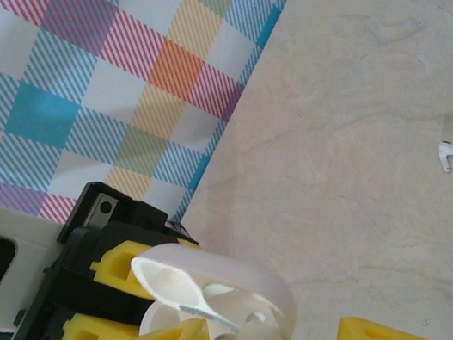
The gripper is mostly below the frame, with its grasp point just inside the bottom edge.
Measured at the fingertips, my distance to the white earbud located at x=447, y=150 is 0.342 m.
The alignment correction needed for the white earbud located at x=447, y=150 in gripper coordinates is 0.190 m to the right and 0.031 m down.
